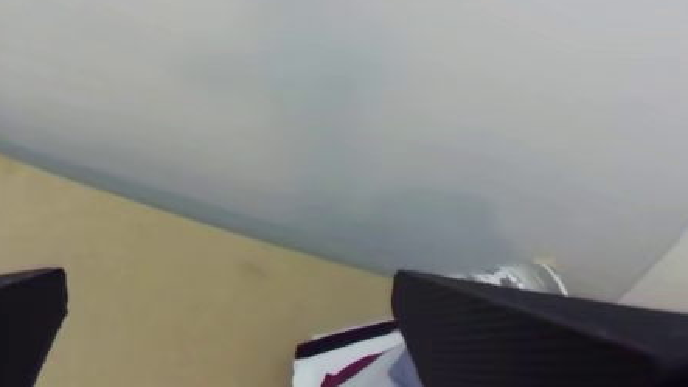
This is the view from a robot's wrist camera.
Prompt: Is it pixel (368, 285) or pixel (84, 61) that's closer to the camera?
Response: Comparing how far pixel (368, 285) and pixel (84, 61) are from the camera, the nearer is pixel (84, 61).

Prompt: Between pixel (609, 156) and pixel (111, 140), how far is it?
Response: Measured in 3D, the distance from pixel (111, 140) to pixel (609, 156) is 0.580 m.

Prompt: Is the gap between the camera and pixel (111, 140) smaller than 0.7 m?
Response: Yes

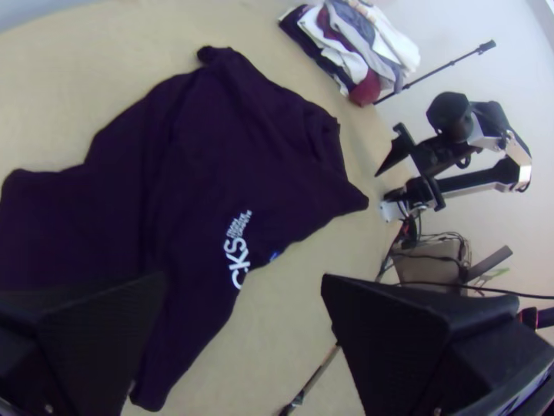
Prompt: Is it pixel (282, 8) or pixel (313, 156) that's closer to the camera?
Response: Comparing how far pixel (282, 8) and pixel (313, 156) are from the camera, the nearer is pixel (313, 156).

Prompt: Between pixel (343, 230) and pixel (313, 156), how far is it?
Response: Measured in 3D, the distance from pixel (313, 156) to pixel (343, 230) is 0.162 m.

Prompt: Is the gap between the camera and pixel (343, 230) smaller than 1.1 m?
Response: Yes

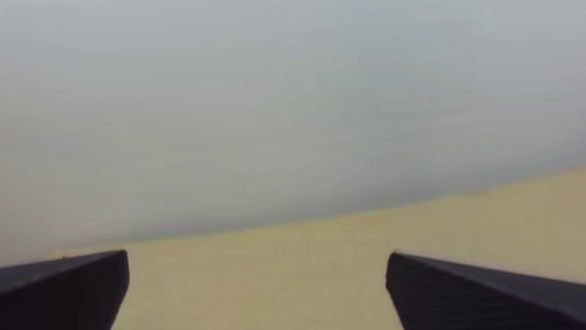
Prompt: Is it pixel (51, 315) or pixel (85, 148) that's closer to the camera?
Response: Comparing how far pixel (51, 315) and pixel (85, 148) are from the camera, the nearer is pixel (51, 315).

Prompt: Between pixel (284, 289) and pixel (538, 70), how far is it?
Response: Measured in 3D, the distance from pixel (538, 70) to pixel (284, 289) is 0.551 m.

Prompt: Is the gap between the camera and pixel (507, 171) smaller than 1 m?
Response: Yes

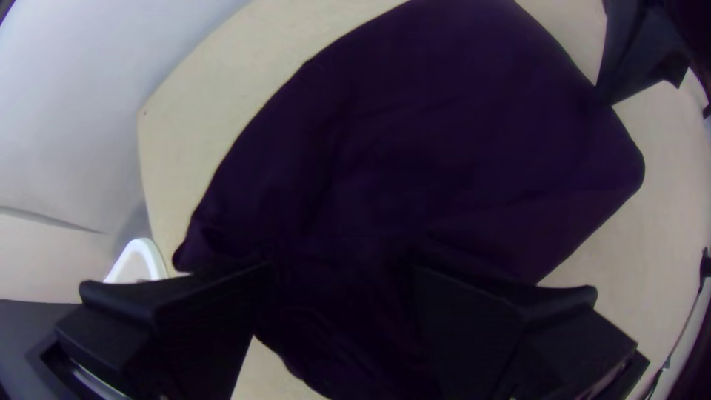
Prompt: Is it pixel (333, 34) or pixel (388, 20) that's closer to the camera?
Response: Comparing how far pixel (333, 34) and pixel (388, 20) are from the camera, the nearer is pixel (388, 20).

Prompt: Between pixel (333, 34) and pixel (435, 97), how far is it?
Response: Measured in 3D, the distance from pixel (435, 97) to pixel (333, 34) is 0.146 m.

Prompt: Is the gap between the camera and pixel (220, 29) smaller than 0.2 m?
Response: No

